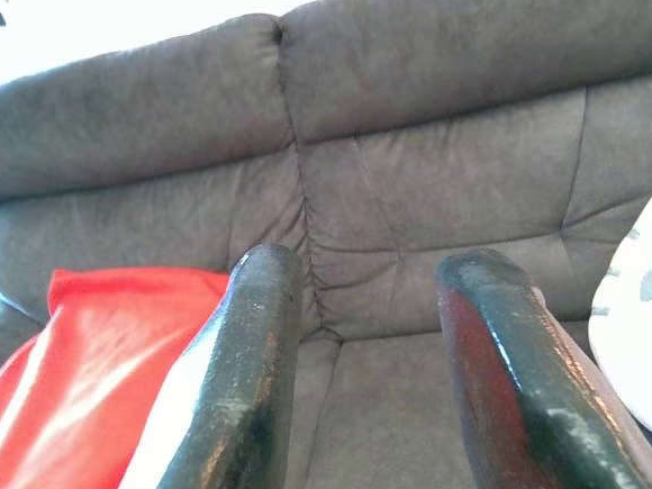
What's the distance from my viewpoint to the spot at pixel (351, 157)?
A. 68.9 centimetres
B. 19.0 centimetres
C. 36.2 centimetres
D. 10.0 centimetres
A

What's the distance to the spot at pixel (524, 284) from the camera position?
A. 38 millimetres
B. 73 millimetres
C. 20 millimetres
B

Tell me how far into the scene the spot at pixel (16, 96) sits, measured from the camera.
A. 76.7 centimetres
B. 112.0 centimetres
A

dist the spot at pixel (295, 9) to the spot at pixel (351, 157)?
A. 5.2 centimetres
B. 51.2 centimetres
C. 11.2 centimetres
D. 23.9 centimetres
D

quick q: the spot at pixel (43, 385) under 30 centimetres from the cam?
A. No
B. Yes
A

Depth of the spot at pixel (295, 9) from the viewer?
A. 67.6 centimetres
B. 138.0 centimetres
A

